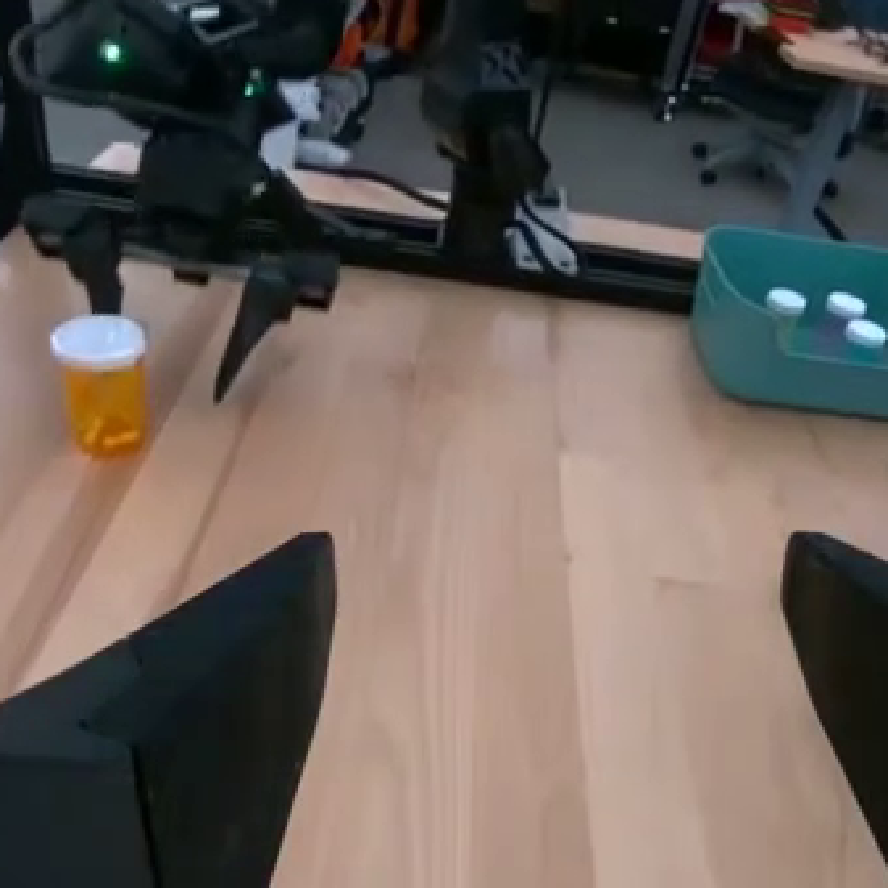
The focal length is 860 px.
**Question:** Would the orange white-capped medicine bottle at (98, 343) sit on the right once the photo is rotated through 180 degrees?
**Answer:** yes

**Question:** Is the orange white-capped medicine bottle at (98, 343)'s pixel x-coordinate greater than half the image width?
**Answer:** no

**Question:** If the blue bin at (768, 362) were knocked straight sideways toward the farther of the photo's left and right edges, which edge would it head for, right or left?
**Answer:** left

